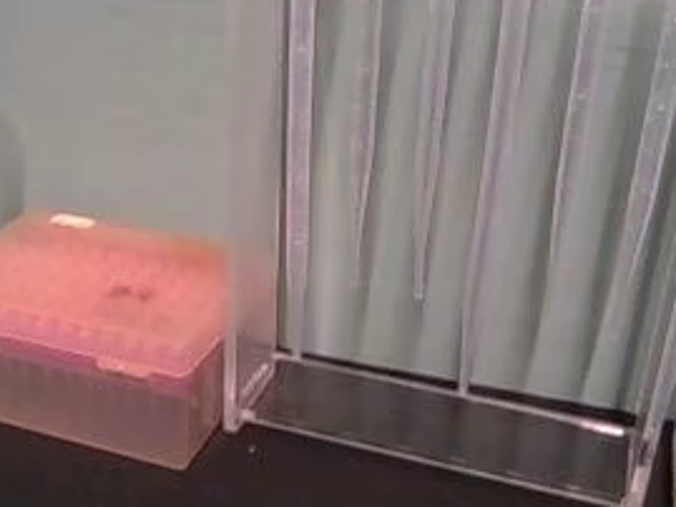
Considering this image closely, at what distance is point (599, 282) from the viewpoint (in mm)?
382

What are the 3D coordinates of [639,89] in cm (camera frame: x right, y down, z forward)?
(10.3, -5.6, 34.9)

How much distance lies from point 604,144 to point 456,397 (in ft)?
0.38

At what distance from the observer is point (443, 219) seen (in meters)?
0.39

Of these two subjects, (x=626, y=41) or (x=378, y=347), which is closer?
(x=626, y=41)

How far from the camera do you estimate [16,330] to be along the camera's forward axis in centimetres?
35.5

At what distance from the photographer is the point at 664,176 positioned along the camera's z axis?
36.1 centimetres

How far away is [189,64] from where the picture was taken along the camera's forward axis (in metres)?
0.40

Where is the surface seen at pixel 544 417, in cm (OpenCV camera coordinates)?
(8.1, 6.5, 39.6)

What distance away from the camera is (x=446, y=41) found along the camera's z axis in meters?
0.36

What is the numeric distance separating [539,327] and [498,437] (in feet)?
0.15

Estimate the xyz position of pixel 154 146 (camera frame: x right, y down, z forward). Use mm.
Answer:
(-78, -45, 417)

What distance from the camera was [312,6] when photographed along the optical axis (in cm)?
36.3

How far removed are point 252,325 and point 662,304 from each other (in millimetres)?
157

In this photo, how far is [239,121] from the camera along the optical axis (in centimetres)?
38.0

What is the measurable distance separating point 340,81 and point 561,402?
15.7 centimetres

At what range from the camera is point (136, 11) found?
0.39 metres

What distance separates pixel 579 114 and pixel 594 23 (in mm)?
33

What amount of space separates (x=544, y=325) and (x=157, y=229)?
16.9 cm
